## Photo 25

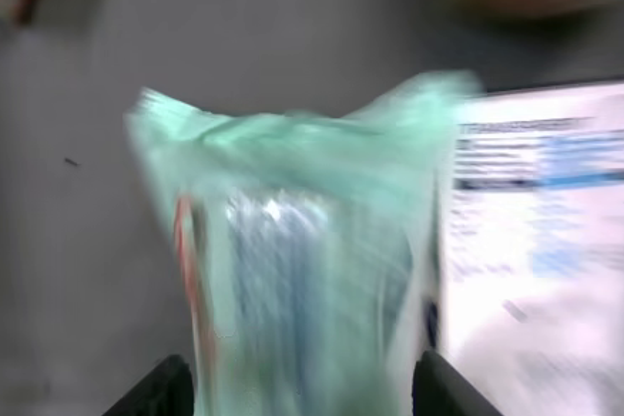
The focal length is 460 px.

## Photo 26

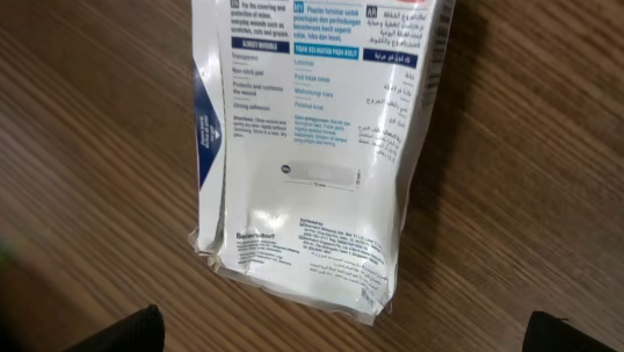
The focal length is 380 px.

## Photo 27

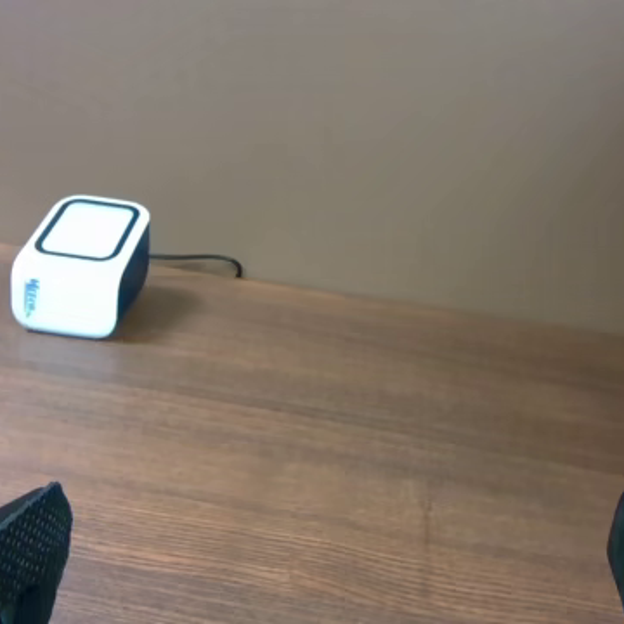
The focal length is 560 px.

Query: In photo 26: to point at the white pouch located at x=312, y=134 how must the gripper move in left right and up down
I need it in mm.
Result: Go 10 millimetres left and 38 millimetres up.
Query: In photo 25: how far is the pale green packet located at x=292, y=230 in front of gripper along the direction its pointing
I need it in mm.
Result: Looks like 45 millimetres.
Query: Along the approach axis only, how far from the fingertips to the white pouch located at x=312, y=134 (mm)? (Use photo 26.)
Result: About 44 millimetres.
